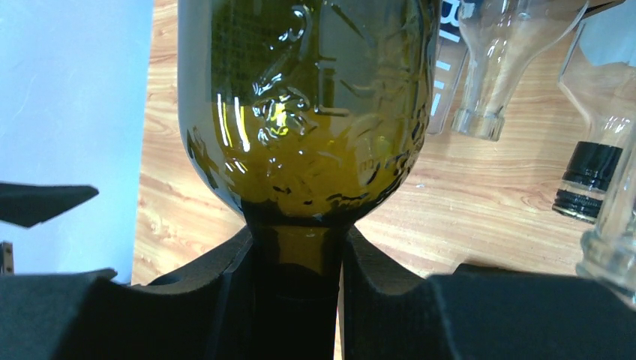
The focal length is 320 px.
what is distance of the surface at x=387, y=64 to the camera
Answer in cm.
8.0
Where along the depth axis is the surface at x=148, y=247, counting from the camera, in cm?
66.9
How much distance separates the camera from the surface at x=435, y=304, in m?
0.036
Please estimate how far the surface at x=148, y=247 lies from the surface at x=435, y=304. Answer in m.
0.740
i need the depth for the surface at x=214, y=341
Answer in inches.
2.7
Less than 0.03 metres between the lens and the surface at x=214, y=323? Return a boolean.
false
